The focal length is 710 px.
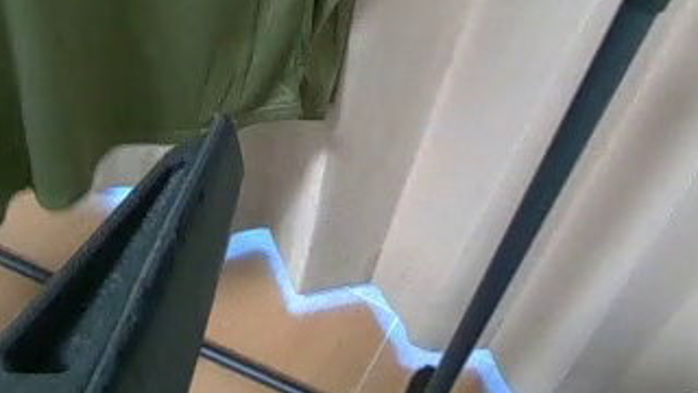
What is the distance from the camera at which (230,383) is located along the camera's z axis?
0.933m

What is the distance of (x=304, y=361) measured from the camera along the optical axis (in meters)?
0.965

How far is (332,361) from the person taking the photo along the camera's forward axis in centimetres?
97.0

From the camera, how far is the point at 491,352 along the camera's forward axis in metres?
0.991

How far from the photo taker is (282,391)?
0.935 meters
